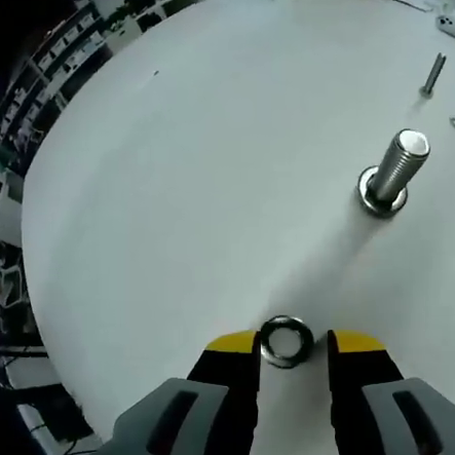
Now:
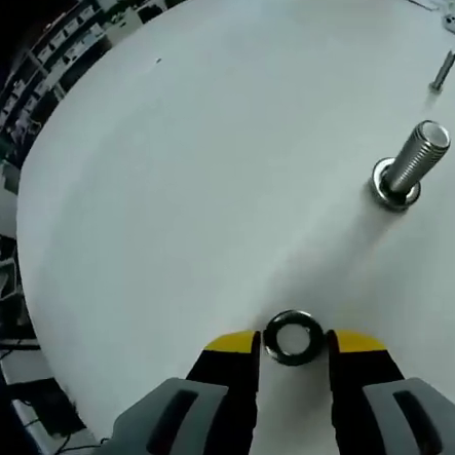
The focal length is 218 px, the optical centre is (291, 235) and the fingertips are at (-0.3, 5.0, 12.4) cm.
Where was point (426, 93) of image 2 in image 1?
[416, 98]
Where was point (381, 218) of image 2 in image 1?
[369, 224]
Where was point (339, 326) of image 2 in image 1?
[337, 327]
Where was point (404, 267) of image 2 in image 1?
[394, 272]
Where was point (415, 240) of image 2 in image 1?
[408, 244]
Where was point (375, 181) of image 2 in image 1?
[361, 190]
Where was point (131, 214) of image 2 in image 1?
[134, 222]
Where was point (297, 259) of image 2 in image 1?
[291, 265]
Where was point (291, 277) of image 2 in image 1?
[285, 284]
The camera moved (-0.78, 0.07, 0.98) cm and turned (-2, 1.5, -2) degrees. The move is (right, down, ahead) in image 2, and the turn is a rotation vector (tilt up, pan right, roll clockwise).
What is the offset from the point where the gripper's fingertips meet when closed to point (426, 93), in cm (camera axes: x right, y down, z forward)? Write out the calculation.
Same point in image 1: (416, 98)
Lens distortion: too large to triangulate
Depth ~ 16.9 cm
Right of the camera ~ 15.0 cm
Down from the camera ~ -15.7 cm
From the fingertips = (right, down, depth) - fingertips = (15.0, -15.7, 16.9) - (-0.3, 5.0, 12.4) = (15.3, -20.7, 4.5) cm
Between the fingers? no
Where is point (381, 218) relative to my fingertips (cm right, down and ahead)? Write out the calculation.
Same point in image 1: (369, 224)
Lens distortion: small
Corrected for the turn = (369, 224) rotated by (2, -1.5, 2) degrees = (363, 219)
Disparity in x = 363 - 381 = -18 px
Pixels from centre = 363 - 291 = 72 px
Depth = (focal length * move right - pixels from centre * move ahead) / disparity = (218 * (-0.78) - 72 * 0.98) / (-18) = (-170.04 - 70.56) / (-18) = -240.6 / (-18) = 13.4 cm
Right of the camera ~ 5.9 cm
Down from the camera ~ -1.1 cm
From the fingertips = (right, down, depth) - fingertips = (5.9, -1.1, 13.4) - (-0.3, 5.0, 12.4) = (6.2, -6.1, 1.0) cm
Between the fingers? no
